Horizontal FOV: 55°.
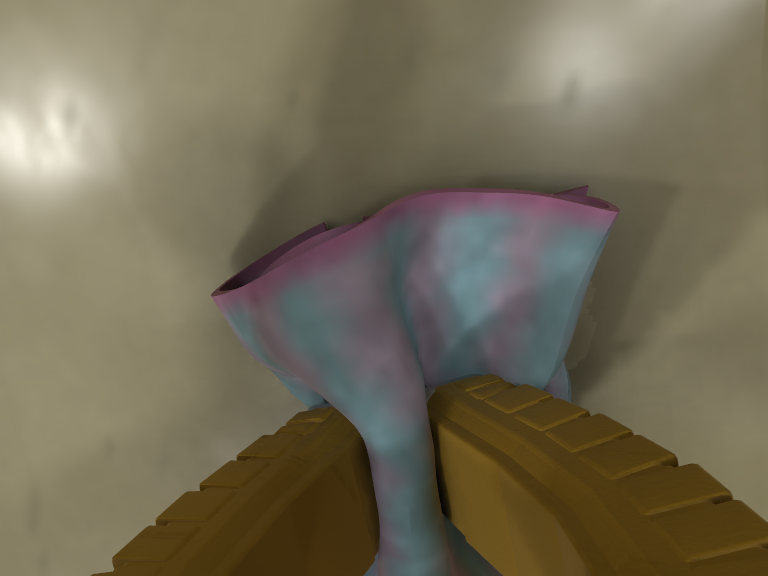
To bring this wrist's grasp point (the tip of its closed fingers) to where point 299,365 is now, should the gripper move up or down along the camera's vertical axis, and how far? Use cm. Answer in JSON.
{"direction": "up", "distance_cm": 2.2}

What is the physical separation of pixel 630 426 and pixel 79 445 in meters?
0.137

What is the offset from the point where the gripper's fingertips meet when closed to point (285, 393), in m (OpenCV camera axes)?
(-0.029, -0.011, 0.013)

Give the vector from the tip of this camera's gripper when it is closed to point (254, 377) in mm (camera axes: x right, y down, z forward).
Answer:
(-37, -15, 13)

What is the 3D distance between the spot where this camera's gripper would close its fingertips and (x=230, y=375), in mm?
47

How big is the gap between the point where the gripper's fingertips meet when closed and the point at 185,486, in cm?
6.3

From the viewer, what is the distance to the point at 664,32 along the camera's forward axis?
0.476 feet

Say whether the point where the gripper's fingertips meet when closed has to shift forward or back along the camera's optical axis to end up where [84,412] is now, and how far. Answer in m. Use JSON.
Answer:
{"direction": "forward", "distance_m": 0.021}

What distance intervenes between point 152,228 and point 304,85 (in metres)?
0.049

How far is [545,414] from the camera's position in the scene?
130 millimetres

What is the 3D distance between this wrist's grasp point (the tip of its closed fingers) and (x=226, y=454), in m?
0.050

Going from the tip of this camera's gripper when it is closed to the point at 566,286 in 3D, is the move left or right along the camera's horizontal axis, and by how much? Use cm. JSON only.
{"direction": "right", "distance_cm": 2.9}

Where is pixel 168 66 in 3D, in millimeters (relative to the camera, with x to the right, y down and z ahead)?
(-47, -48, 159)

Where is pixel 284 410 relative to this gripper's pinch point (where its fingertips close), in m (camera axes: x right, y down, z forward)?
(-0.030, -0.007, 0.014)

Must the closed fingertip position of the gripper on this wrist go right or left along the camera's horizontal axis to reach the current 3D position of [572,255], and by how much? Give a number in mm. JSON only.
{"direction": "right", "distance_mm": 29}

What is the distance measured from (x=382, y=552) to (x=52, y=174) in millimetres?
112

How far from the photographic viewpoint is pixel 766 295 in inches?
6.18

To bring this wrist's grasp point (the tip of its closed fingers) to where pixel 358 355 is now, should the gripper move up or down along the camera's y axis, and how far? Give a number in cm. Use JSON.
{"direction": "up", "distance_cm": 2.4}

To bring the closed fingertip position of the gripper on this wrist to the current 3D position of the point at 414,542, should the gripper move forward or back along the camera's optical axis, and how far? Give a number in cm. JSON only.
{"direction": "back", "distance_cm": 2.3}

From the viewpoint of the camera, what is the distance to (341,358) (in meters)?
0.133
